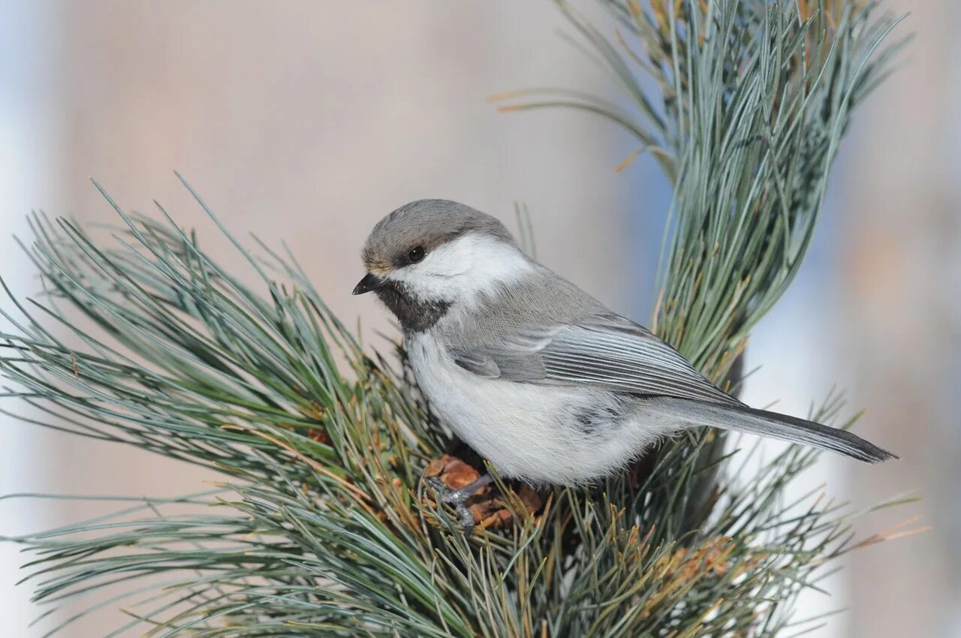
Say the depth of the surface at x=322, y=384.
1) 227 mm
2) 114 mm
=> 1
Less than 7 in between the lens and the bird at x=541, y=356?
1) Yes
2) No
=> 2
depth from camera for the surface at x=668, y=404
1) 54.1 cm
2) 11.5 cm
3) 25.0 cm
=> 3
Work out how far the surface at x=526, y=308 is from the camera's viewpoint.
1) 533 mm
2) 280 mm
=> 2
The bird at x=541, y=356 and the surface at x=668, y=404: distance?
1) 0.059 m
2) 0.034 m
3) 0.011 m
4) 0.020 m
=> 2
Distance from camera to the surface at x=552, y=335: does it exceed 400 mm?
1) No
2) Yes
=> 1
